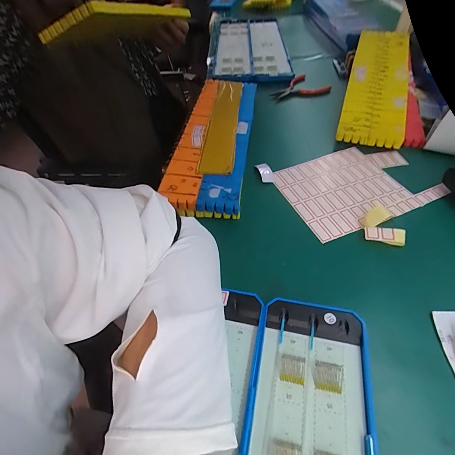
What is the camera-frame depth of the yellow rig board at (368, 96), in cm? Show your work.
Edge pixels: (383, 31), (369, 146)
Physical size across the line of sight ≈ 20.2 cm
Size in the image = sqrt((383 - 369)^2 + (146 - 31)^2) = 116 px
Focal length ≈ 290 px
Depth = focal length * physical size / size in the image = 290 * 20.2 / 116 = 50.5 cm
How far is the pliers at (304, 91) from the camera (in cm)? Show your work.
Edge pixels: (270, 94), (331, 89)
Physical size across the line of sight ≈ 11.9 cm
Size in the image = sqrt((331 - 270)^2 + (94 - 89)^2) = 61 px
Depth = focal length * physical size / size in the image = 290 * 11.9 / 61 = 56.6 cm
